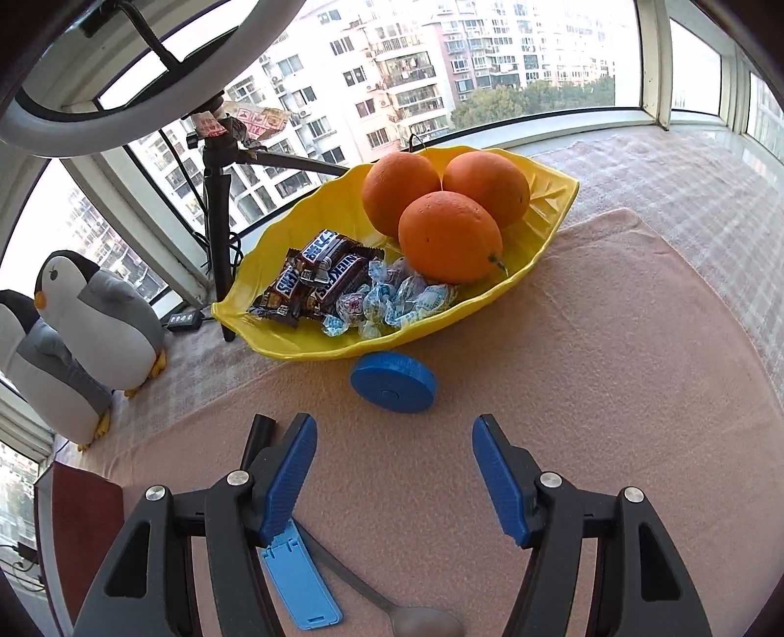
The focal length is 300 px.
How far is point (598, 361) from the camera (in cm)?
16.4
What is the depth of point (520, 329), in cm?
19.4
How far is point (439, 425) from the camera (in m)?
0.177
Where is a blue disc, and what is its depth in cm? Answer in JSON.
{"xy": [390, 379], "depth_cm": 15.8}
